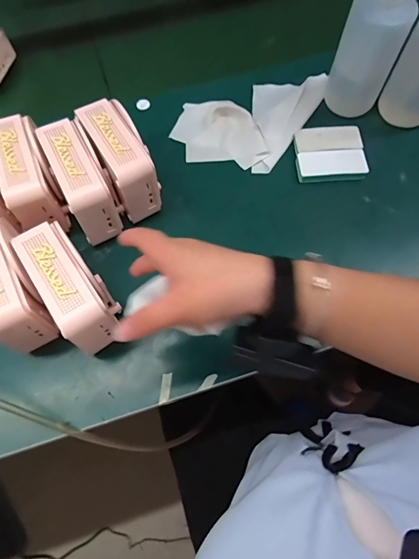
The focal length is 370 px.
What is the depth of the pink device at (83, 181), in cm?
45.0
